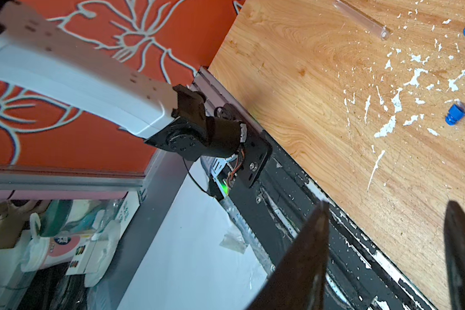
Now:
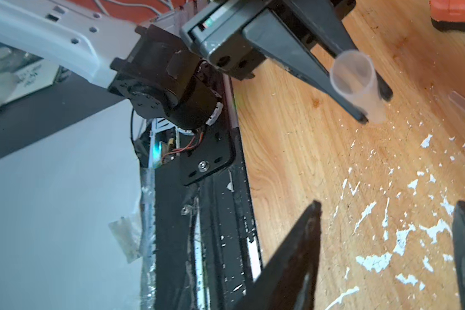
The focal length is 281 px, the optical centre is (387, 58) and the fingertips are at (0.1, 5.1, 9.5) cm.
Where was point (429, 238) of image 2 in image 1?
[413, 85]
